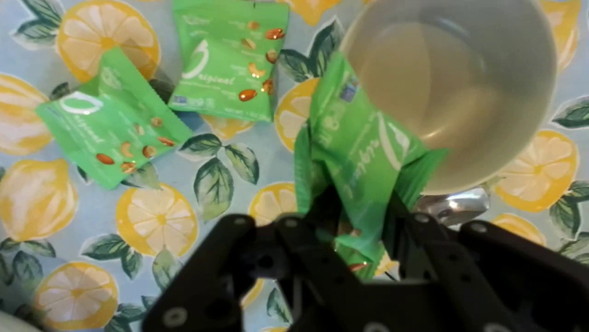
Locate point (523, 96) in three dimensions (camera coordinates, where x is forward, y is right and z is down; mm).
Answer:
(235, 158, -49)

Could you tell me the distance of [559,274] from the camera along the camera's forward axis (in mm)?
96

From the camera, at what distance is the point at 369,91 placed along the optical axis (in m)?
0.28

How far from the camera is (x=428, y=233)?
4.66 inches

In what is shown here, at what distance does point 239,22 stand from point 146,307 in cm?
28.4

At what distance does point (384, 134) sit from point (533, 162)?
232mm

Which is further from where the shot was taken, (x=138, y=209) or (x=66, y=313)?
(x=66, y=313)

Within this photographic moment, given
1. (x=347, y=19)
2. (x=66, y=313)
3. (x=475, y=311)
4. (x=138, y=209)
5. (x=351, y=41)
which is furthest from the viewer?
(x=66, y=313)

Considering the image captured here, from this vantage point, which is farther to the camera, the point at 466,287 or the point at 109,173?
the point at 109,173

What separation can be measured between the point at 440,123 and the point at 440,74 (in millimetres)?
39

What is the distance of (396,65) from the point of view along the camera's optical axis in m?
0.27

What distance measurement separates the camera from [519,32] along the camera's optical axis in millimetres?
228

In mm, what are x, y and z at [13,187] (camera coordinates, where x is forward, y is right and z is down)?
(302, -252, 18)

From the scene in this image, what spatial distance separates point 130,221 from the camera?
31.3 cm

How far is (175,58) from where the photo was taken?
0.27m

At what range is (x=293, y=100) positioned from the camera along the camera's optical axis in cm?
28.3

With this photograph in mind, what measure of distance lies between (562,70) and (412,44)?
0.13 metres

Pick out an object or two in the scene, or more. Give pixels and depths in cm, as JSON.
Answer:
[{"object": "shiny spoon", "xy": [465, 203], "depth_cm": 27.5}, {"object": "green packet", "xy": [357, 143], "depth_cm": 14.5}, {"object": "pale bowl", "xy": [492, 50], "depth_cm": 25.2}]
